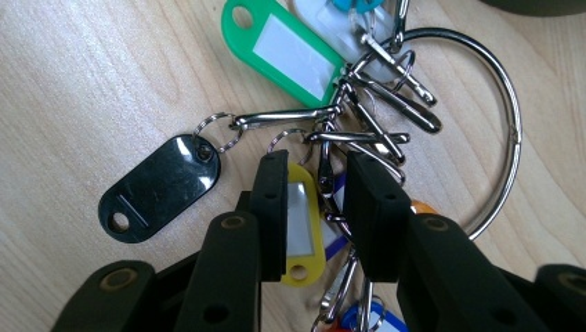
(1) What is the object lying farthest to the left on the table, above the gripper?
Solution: It is a black plastic key tag.
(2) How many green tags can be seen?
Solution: There is one green tag.
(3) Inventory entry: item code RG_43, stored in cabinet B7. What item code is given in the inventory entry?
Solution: The item code is RG_43.
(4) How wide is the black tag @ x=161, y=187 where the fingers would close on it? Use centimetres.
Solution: 2.2cm
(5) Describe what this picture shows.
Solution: A black robot gripper is positioned over a metal ring holding clips and colorful plastic tags on a light wooden surface.
